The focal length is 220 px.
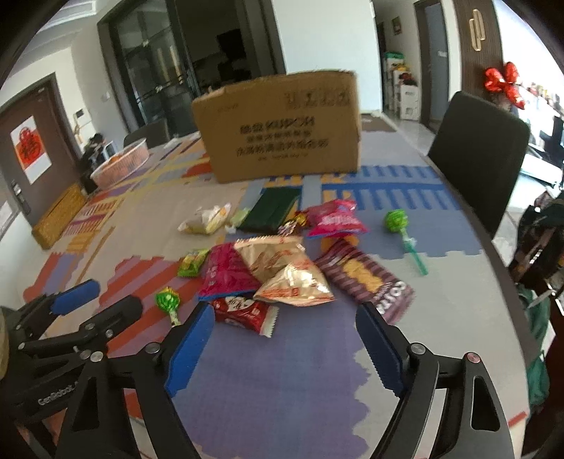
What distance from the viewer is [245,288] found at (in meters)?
0.178

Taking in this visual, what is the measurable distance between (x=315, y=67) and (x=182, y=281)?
1.436 meters

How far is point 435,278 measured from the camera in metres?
0.167

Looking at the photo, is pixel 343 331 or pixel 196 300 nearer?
pixel 343 331

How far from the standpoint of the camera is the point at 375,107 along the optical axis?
1157 mm

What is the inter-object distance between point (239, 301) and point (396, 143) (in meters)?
0.421

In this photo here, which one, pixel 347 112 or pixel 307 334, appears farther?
pixel 347 112

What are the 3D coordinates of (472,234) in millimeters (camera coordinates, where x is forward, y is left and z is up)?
(188, -224, 10)

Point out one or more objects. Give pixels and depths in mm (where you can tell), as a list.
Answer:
- dark green pack [271,212]: 254 mm
- magenta bag [226,274]: 188 mm
- open cardboard box [282,124]: 260 mm
- small red packet [243,313]: 160 mm
- gold chip bag [286,270]: 153 mm
- yellow woven box [58,215]

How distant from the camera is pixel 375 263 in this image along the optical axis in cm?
18.3

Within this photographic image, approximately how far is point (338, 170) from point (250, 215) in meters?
0.151

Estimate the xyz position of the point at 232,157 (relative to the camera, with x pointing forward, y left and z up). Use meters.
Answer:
(0.308, 0.080, 0.131)

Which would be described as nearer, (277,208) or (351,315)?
(351,315)

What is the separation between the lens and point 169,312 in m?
0.179

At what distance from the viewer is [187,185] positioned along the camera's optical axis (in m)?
0.382

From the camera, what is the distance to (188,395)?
131mm

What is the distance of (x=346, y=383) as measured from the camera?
125 mm
